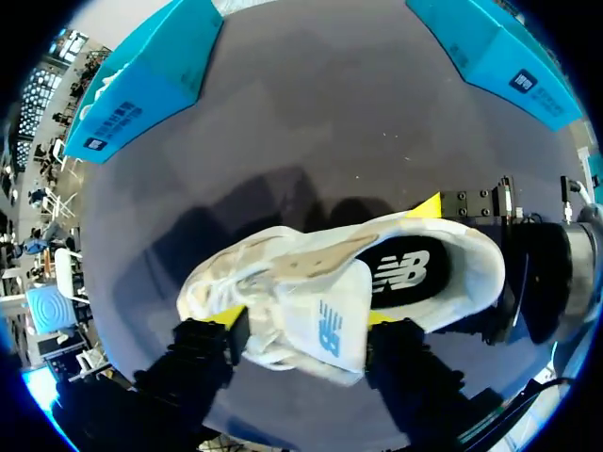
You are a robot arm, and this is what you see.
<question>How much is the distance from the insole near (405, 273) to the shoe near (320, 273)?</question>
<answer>0.098 m.</answer>
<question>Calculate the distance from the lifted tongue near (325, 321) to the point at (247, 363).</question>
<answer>0.200 m.</answer>
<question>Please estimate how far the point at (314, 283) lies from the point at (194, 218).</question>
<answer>0.199 m.</answer>
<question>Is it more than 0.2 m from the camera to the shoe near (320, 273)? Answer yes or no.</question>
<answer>No.</answer>
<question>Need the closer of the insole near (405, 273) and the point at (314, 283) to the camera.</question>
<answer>The point at (314, 283).</answer>
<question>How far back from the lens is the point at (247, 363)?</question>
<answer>0.218 m.</answer>
